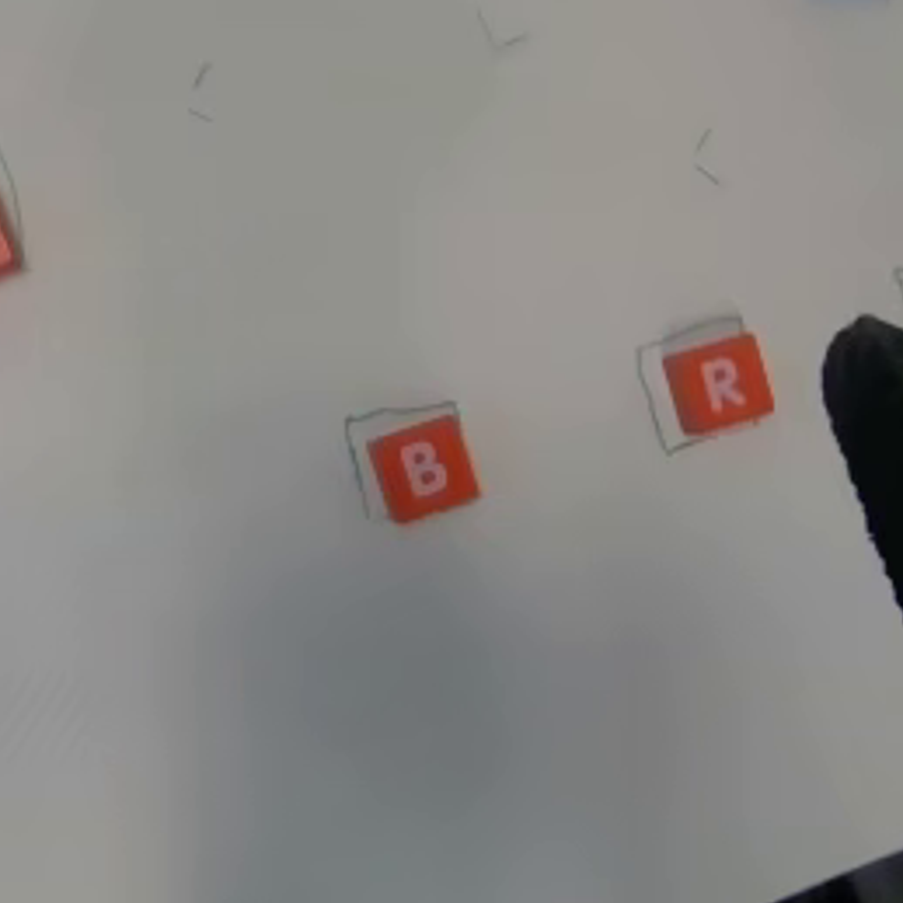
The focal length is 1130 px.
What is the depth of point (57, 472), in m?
0.380
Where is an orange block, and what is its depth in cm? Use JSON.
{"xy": [719, 378], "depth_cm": 39.7}
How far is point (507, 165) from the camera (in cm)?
40.4
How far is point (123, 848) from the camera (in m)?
0.376
